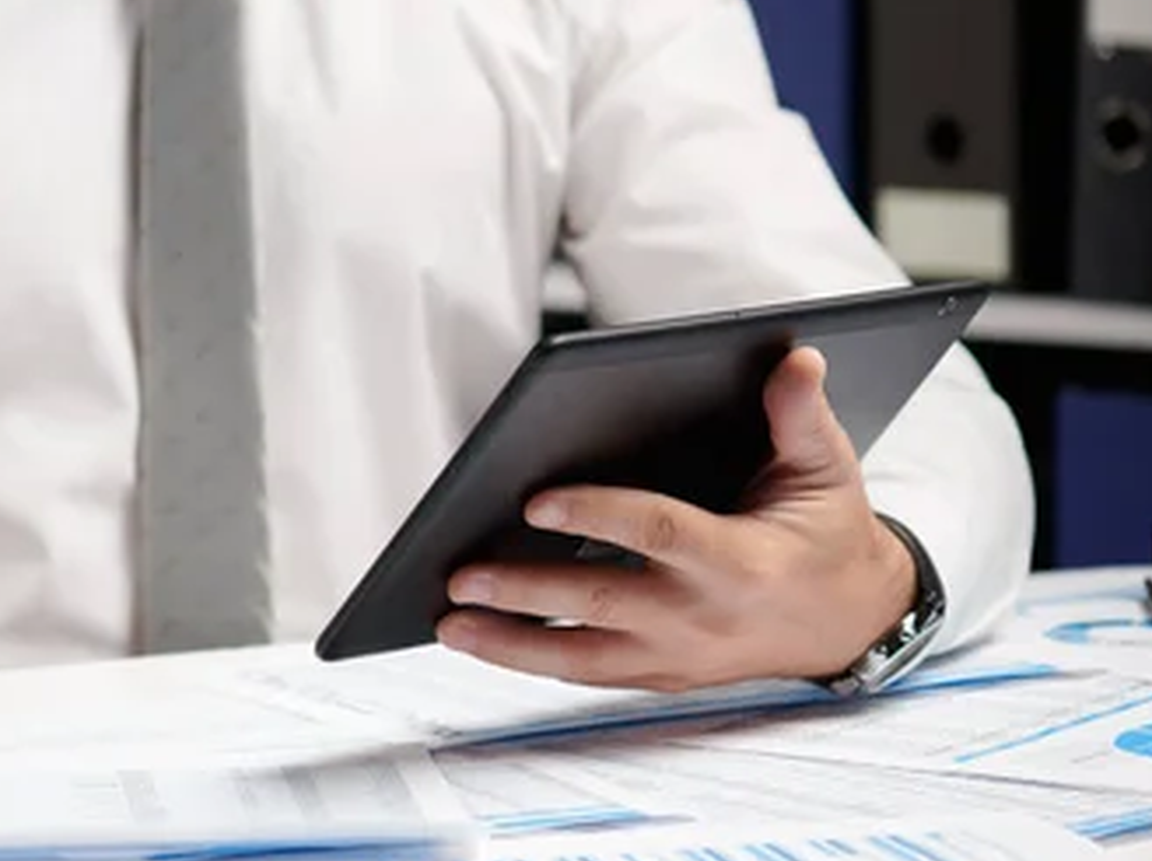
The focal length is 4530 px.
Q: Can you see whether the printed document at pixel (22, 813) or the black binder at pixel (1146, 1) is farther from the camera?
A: The black binder
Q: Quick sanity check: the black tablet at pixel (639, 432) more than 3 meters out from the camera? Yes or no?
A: No
